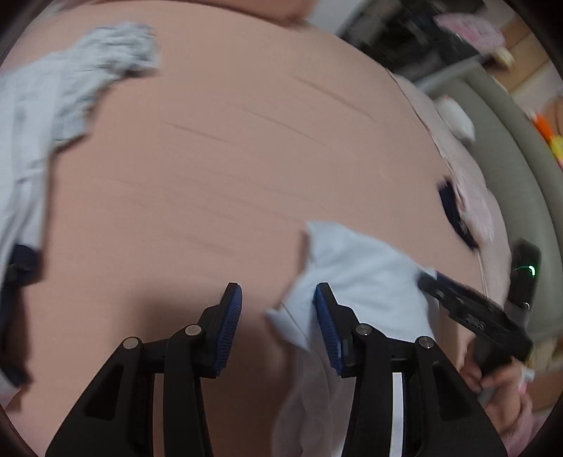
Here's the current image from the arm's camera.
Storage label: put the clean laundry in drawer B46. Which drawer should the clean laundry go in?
Drawer B46
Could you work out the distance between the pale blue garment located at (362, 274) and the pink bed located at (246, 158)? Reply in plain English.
0.121 metres or so.
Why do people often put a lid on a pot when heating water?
A lid keeps the heat in, so the water boils faster.
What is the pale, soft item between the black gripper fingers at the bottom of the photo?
A piece of cloth
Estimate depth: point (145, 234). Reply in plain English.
Its depth is about 0.101 metres.
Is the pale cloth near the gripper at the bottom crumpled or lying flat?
Crumpled
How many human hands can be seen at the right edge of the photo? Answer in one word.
One
